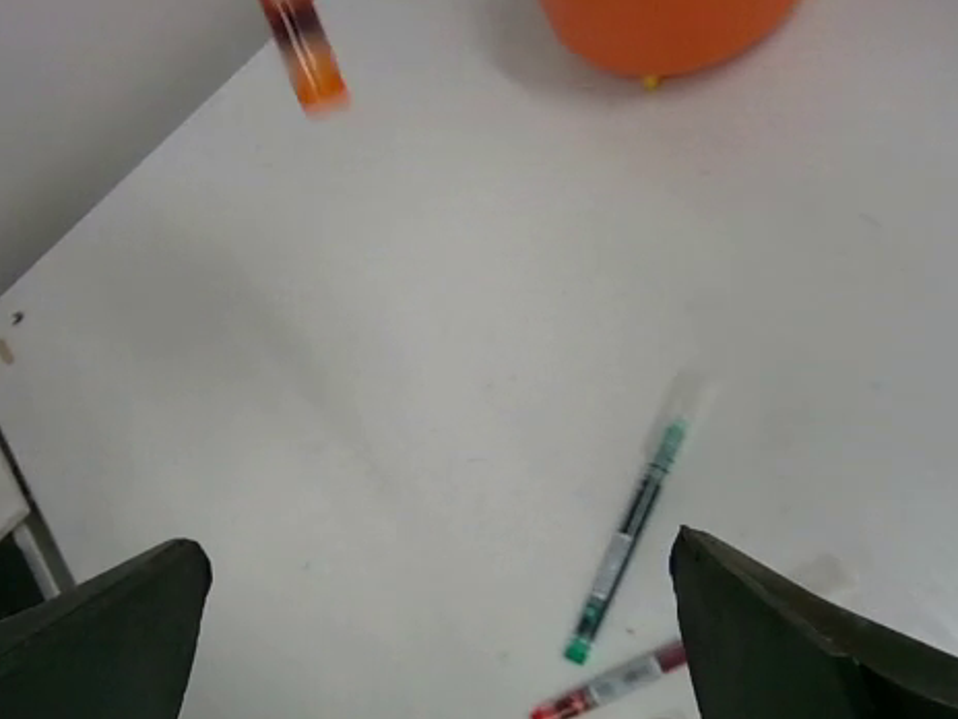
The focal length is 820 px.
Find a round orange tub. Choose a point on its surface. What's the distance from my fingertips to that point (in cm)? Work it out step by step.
Where the fingertips would meet: at (437, 553), depth ≈ 14.9 cm
Round orange tub: at (653, 13), depth ≈ 37.8 cm
Ahead = object depth - fingertip depth = 37.8 - 14.9 = 22.9 cm
Right of the fingertips ≈ 9.3 cm
Down from the fingertips ≈ -22.2 cm
Straight-line distance = sqrt(ahead^2 + right^2 + down^2) = sqrt(22.9^2 + 9.3^2 + (-22.2)^2) = 33.2 cm
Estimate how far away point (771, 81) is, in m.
0.41
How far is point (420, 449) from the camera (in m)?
0.41
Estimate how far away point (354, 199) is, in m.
0.48
